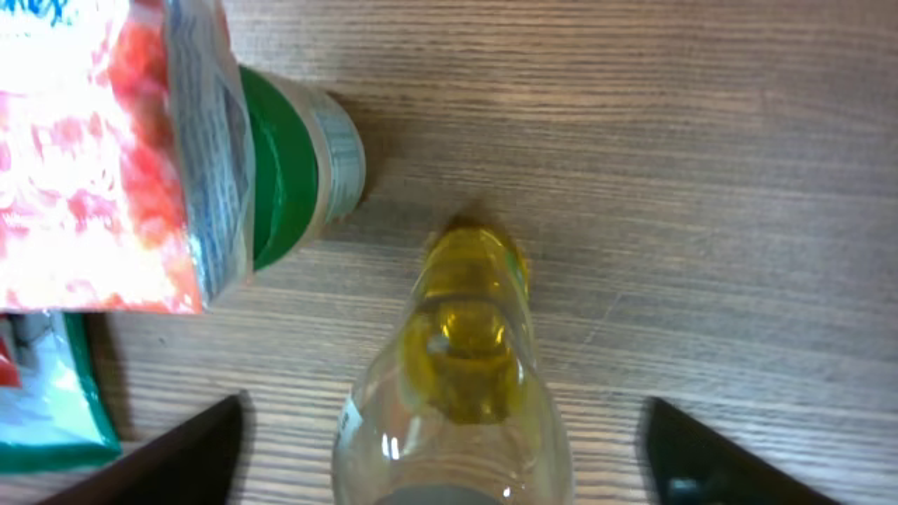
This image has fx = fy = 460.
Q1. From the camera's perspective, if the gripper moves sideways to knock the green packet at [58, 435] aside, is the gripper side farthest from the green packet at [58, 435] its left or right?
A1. right

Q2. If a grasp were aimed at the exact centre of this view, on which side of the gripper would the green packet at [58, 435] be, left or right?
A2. left

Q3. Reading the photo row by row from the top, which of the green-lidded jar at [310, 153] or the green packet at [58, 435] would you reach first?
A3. the green-lidded jar

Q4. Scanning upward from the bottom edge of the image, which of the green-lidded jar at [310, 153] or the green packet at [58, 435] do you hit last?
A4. the green-lidded jar

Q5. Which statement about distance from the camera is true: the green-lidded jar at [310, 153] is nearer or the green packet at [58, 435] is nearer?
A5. the green-lidded jar is nearer

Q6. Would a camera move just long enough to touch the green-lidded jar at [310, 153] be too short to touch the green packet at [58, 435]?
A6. yes

